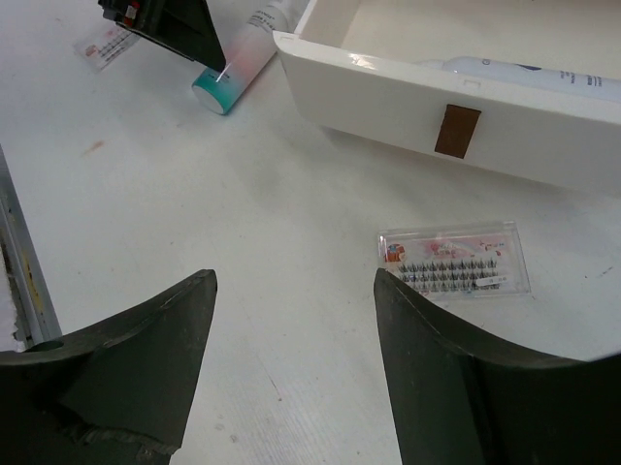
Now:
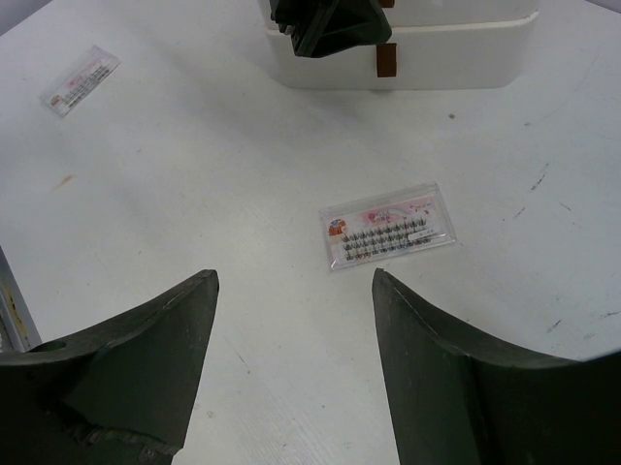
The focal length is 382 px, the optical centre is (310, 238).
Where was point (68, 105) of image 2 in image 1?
[105, 58]
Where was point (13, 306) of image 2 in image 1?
[29, 279]
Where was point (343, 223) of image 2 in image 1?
[401, 249]
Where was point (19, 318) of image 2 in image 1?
[36, 293]
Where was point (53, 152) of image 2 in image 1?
[85, 111]
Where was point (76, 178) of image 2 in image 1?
[107, 145]
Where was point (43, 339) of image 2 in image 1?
[59, 322]
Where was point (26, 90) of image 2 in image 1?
[60, 33]
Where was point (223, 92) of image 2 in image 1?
[280, 71]
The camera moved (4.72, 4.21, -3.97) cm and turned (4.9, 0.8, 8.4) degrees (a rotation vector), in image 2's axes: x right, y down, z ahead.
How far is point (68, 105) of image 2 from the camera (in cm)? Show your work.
Same point in image 1: (105, 58)
Lens distortion: small
Corrected for the turn = (105, 58) rotated by (-4.9, -0.8, -8.4) degrees = (84, 126)
Parallax in y = 126 - 105 = 21 px
Pixels from centre = 126 - 238 = -112 px
Depth = (focal length × move down - pixels from centre × move ahead) / parallax = (382 × 4.21 - (-112) × (-3.97)) / 21 = (1608.22 - 444.64) / 21 = 1163.58 / 21 = 55.4 cm
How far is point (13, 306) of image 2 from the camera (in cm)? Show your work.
Same point in image 1: (29, 279)
Lens distortion: small
Corrected for the turn = (29, 279) rotated by (-4.9, -0.8, -8.4) degrees = (27, 355)
Parallax in y = 355 - 306 = 49 px
Pixels from centre = 355 - 238 = 117 px
Depth = (focal length × move down - pixels from centre × move ahead) / parallax = (382 × 4.21 - 117 × (-3.97)) / 49 = (1608.22 - (-464.49)) / 49 = 2072.71 / 49 = 42.3 cm
